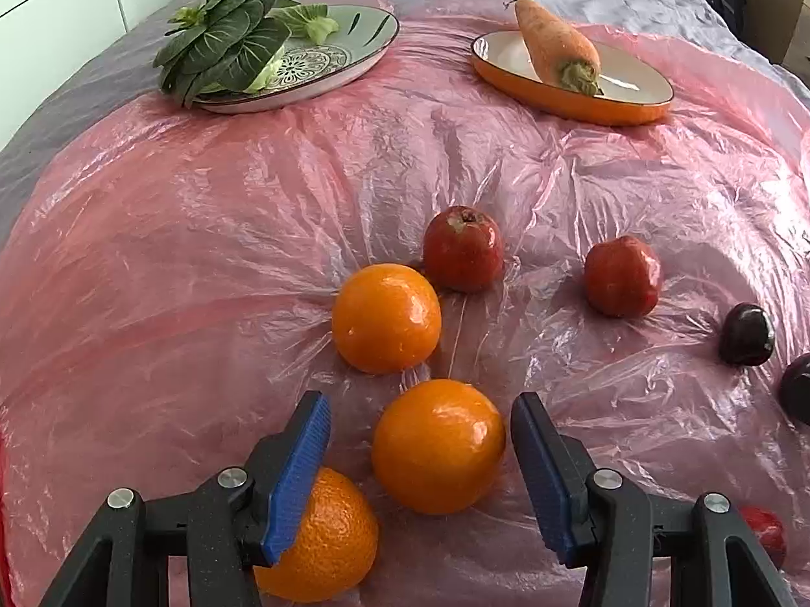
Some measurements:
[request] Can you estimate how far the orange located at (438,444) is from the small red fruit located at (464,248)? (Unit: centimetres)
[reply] 7.0
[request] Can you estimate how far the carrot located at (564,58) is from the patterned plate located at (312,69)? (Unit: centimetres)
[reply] 19.7
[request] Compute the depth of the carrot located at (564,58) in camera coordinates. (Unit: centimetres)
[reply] 22.2
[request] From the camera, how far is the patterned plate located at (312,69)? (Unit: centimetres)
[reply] 28.2
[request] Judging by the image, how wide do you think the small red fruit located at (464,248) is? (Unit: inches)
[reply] 1.2
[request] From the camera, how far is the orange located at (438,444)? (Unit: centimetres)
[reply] 9.8
